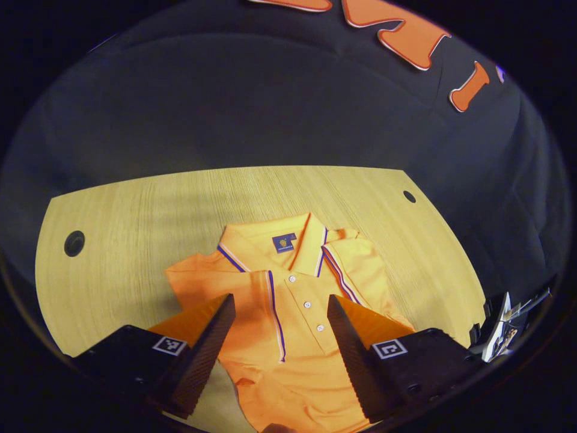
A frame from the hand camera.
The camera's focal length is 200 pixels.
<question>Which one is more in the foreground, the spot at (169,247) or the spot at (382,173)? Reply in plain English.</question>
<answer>I'd say the spot at (169,247).</answer>
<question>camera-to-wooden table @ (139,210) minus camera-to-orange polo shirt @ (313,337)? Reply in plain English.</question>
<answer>The wooden table @ (139,210) is farther by 6.0 cm.</answer>
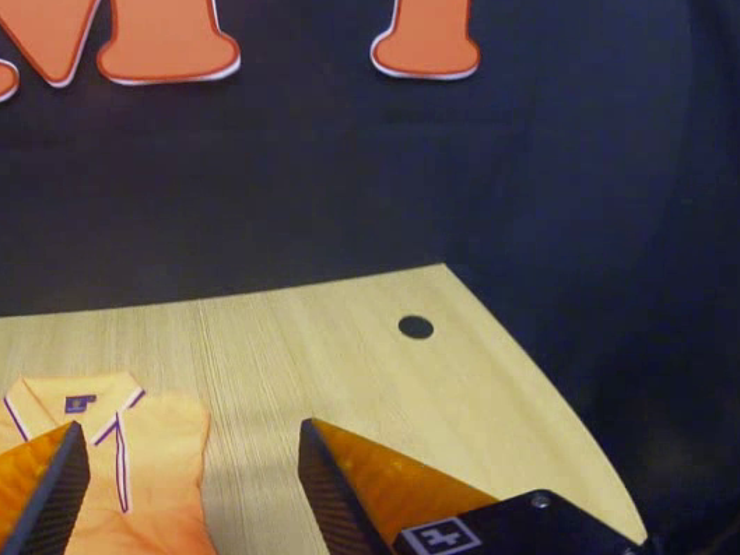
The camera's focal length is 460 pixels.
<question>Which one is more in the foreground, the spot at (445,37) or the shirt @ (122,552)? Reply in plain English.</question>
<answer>I'd say the shirt @ (122,552).</answer>
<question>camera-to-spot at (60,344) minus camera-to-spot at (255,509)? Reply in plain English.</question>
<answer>The spot at (60,344) is farther by 10.6 cm.</answer>
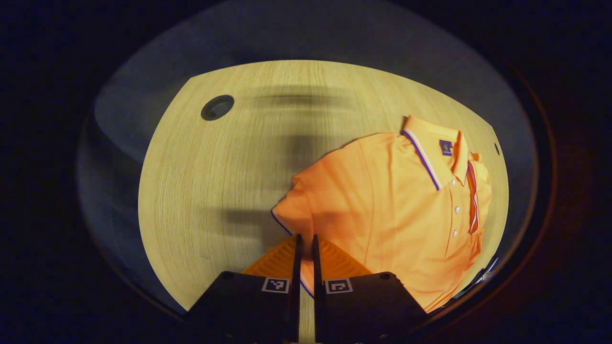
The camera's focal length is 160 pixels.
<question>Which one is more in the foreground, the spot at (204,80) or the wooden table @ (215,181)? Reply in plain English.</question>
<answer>I'd say the wooden table @ (215,181).</answer>
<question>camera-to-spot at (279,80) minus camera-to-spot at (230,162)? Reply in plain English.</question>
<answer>The spot at (279,80) is farther by 4.1 cm.</answer>
